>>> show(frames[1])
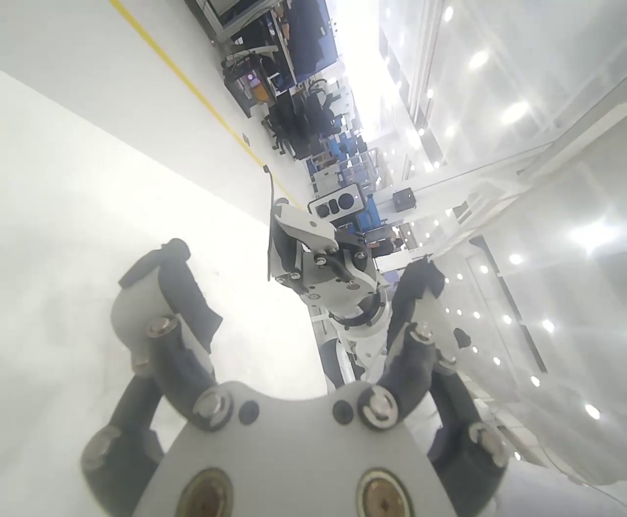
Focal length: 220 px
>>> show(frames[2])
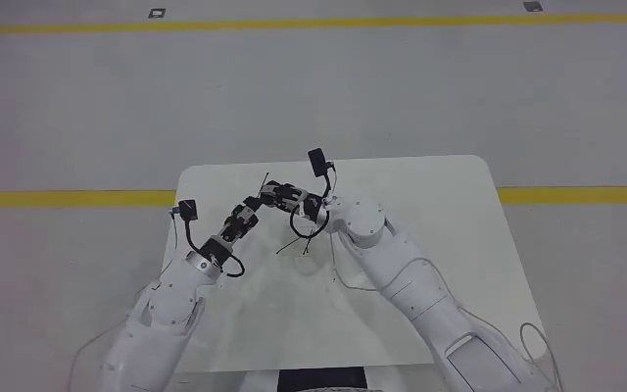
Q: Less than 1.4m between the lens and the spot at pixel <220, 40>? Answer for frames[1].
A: no
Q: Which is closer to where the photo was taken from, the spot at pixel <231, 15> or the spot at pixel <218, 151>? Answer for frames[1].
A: the spot at pixel <218, 151>
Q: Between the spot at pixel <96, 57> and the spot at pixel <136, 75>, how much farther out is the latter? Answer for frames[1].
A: 0.22m
